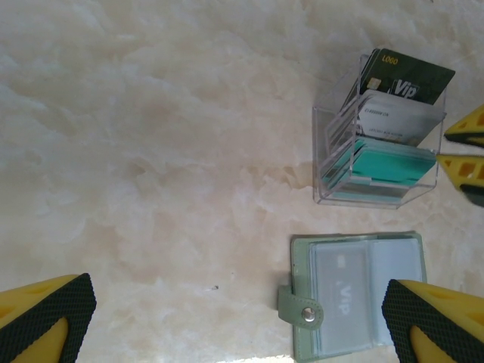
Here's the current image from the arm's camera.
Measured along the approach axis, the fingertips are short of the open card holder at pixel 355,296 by 13.0cm.
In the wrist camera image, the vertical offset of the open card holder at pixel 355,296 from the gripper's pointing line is 13.9cm down.
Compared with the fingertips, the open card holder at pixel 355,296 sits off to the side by 10.7cm to the right.
